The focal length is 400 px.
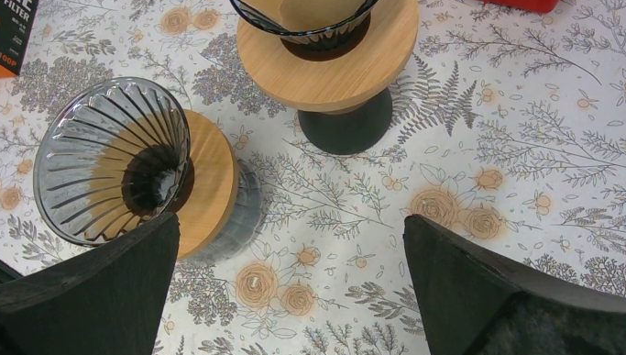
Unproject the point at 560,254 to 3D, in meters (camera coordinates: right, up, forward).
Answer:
(0.198, -0.062, 0.326)

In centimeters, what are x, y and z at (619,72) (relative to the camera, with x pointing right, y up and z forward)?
(26.8, 9.3, 35.9)

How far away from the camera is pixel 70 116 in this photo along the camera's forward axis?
253mm

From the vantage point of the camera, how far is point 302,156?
389mm

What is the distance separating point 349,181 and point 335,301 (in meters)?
0.108

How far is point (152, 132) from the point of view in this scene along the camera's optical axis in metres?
0.281

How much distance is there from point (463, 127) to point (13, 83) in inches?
21.45

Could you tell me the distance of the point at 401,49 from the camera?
0.794 ft

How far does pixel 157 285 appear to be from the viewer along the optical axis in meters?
0.125

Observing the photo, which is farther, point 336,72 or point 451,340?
point 336,72

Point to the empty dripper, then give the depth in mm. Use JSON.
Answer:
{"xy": [115, 166], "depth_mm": 285}

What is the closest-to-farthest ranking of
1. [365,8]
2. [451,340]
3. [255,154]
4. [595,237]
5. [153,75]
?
[451,340]
[365,8]
[595,237]
[255,154]
[153,75]

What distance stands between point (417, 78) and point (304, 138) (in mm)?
124

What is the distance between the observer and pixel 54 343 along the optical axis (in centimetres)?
7.1

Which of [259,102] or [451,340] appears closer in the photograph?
[451,340]

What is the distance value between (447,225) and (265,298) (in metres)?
0.173

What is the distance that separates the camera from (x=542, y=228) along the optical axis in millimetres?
334

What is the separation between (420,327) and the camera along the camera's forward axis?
32.8 cm
